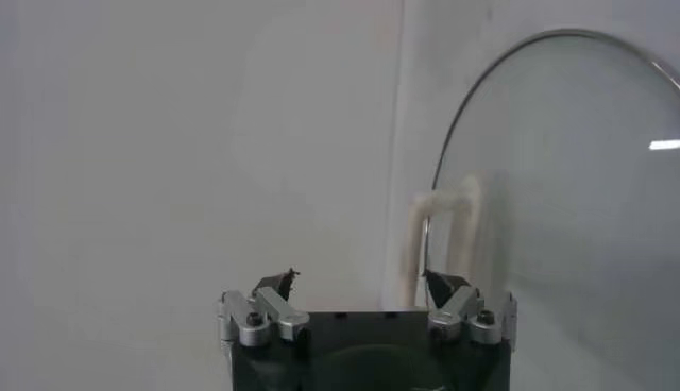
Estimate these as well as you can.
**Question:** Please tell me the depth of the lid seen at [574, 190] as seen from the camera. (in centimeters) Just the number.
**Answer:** 18.8

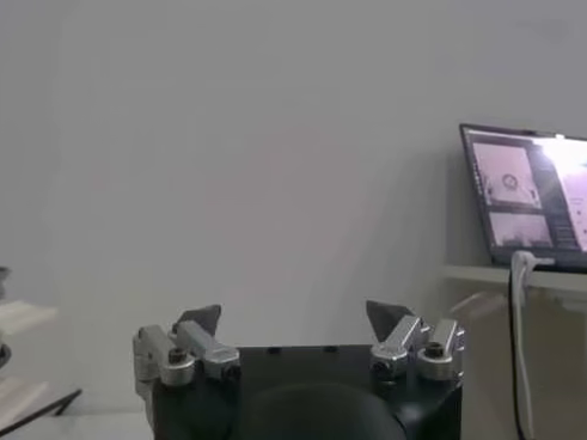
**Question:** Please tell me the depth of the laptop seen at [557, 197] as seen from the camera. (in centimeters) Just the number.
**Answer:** 71.7

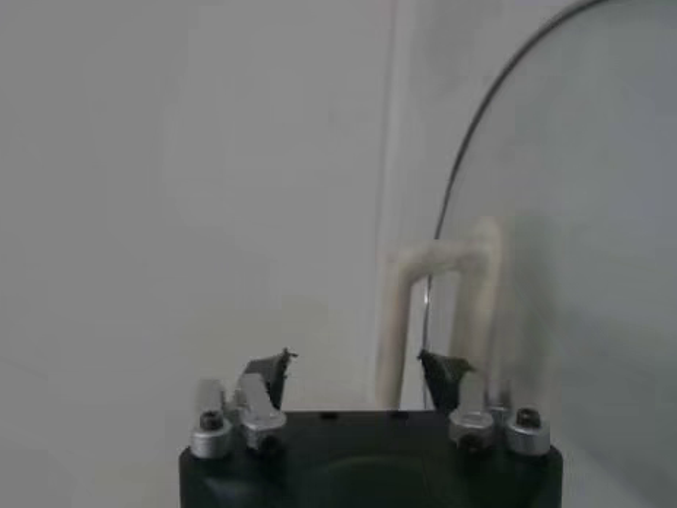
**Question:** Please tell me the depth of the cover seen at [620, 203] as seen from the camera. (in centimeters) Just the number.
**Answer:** 17.5

